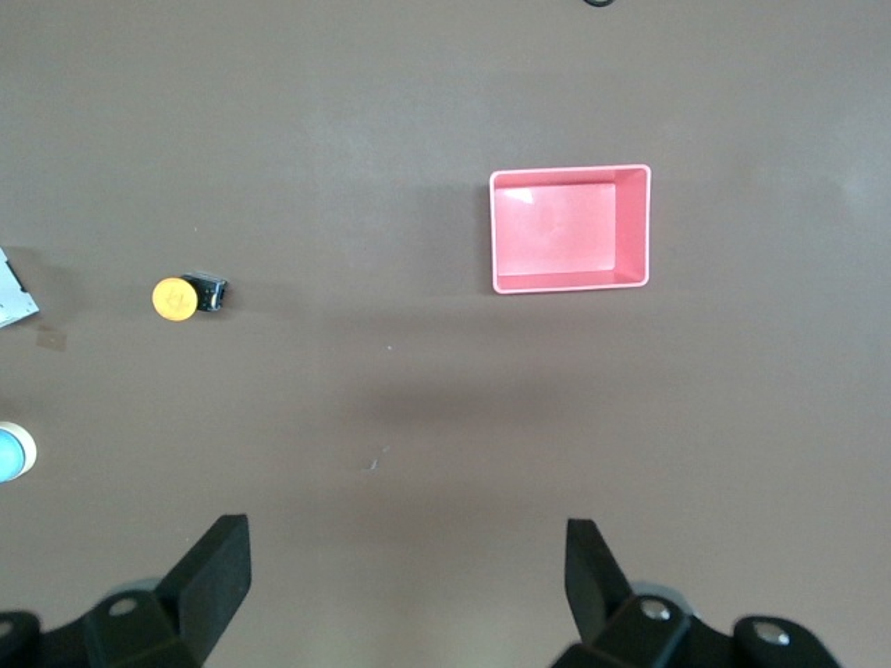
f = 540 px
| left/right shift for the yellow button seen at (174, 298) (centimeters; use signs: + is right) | -23 |
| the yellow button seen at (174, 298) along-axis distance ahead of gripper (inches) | 13 |
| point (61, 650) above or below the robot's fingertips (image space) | below |
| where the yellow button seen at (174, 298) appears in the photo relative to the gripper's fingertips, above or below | above |
